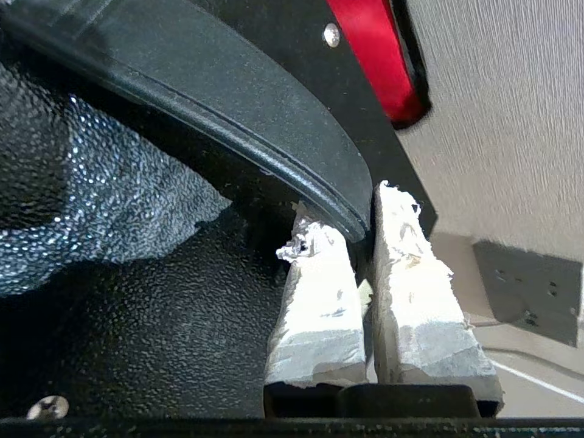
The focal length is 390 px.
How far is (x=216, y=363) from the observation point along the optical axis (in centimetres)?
12.8

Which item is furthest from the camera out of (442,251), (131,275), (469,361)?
(442,251)

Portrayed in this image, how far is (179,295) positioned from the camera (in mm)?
116

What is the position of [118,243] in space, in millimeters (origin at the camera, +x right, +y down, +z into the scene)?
(-44, 6, 103)

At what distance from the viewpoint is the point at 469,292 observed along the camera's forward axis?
376mm

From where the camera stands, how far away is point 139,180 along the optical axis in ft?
0.336

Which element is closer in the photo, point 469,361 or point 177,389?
point 469,361

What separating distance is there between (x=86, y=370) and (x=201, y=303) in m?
0.033

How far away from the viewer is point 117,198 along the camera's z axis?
10.0cm

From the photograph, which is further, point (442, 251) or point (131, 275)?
point (442, 251)

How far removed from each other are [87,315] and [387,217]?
81 millimetres

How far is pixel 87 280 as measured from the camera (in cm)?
10.0

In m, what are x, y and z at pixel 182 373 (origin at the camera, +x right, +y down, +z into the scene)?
(-0.033, 0.047, 0.121)

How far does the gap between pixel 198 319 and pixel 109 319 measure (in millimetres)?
25

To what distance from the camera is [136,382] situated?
11.2cm

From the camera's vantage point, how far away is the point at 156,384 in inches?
4.56

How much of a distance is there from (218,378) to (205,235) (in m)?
0.049

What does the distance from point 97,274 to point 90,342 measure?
18 mm

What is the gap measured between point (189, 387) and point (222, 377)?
0.012 m

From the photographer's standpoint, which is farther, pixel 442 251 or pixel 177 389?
pixel 442 251

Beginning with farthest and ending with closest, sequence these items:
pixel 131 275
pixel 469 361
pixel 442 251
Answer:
pixel 442 251, pixel 131 275, pixel 469 361

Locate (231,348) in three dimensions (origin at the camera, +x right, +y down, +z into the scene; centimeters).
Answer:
(-2.0, 4.3, 13.2)

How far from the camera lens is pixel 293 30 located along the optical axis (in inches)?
4.24
